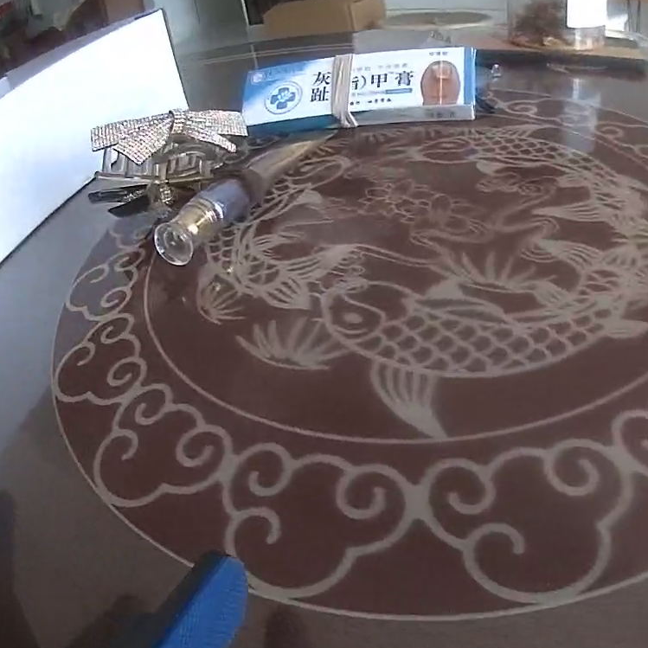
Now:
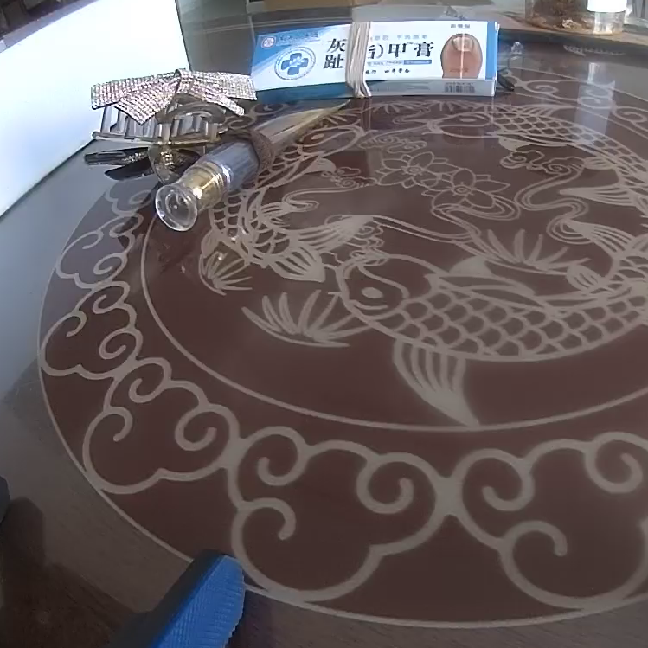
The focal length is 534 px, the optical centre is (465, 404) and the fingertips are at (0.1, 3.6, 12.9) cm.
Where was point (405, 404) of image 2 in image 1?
[380, 419]
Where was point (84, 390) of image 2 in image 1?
[94, 415]
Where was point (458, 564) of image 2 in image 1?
[425, 562]
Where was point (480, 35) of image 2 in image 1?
[457, 61]
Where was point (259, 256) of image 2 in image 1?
[251, 287]
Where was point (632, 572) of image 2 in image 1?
[587, 569]
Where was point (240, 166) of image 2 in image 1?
[233, 202]
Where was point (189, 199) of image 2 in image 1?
[185, 235]
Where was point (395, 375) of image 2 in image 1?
[372, 394]
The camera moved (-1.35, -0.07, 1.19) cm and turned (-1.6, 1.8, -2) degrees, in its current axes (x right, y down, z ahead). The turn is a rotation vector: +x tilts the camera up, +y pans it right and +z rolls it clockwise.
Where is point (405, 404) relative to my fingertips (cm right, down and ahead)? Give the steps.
Match in image 1: (380, 419)
Lens distortion: small
With the camera's turn undone = (380, 419) rotated by (1.6, -1.8, 2) degrees = (363, 401)
Parallax in x = 363 - 405 = -42 px
Pixels from centre = 363 - 465 = -102 px
Depth = (focal length * move right - pixels from centre * move ahead) / parallax = (534 * (-1.35) - (-102) * 1.19) / (-42) = (-720.9 - (-121.38)) / (-42) = -599.52 / (-42) = 14.3 cm
Right of the camera = (x - centre x) * depth / focal length = (405 - 465) * 14.3 / 534 = -1.6 cm
Down from the camera = (y - centre y) * depth / focal length = (404 - 404) * 14.3 / 534 = 0.0 cm
Offset = (right, down, depth) - fingertips = (-1.6, 0.0, 14.3) - (0.1, 3.6, 12.9) = (-1.7, -3.6, 1.4) cm
Between the fingers? no
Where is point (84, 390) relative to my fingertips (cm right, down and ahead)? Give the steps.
Match in image 1: (94, 415)
Lens distortion: too large to triangulate
Estimated depth ~ 14.4 cm
Right of the camera ~ -12.7 cm
Down from the camera ~ -0.5 cm
Offset = (right, down, depth) - fingertips = (-12.7, -0.5, 14.4) - (0.1, 3.6, 12.9) = (-12.8, -4.1, 1.5) cm
Between the fingers? no
